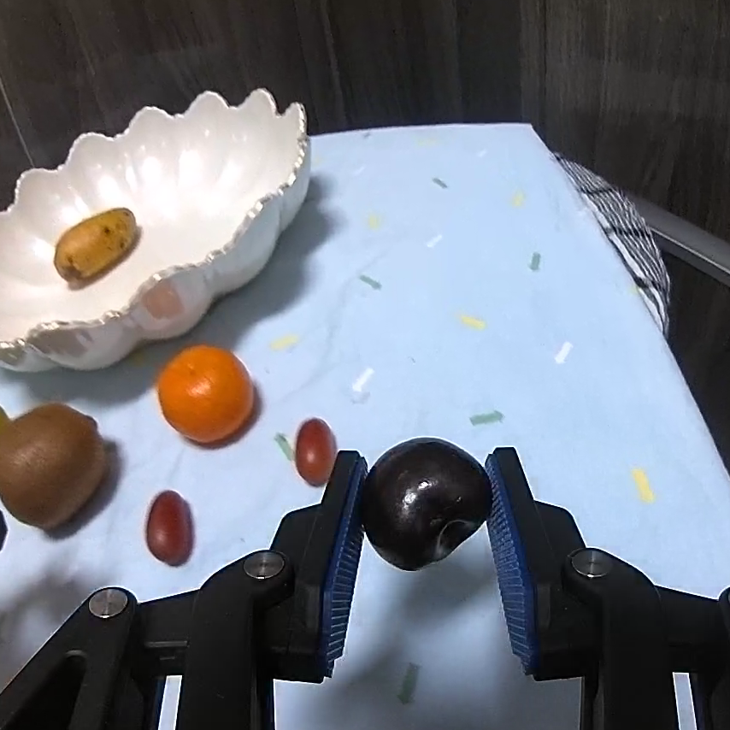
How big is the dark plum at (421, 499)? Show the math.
True size ≈ 2.8 cm
Opposite edges: (370, 544), (471, 455)
Size in pixels = √((471 - 370)² + (544 - 455)²) = 135 px
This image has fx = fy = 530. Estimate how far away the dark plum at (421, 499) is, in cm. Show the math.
Depth = focal length · true size / size in pixels = 530 · 2.8 / 135 = 11.0 cm
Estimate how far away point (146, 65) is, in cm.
51.8
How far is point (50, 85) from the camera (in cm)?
44.8
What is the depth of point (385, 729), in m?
0.136
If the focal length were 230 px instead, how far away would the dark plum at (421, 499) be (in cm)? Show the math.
Depth = focal length · true size / size in pixels = 230 · 2.8 / 135 = 4.8 cm
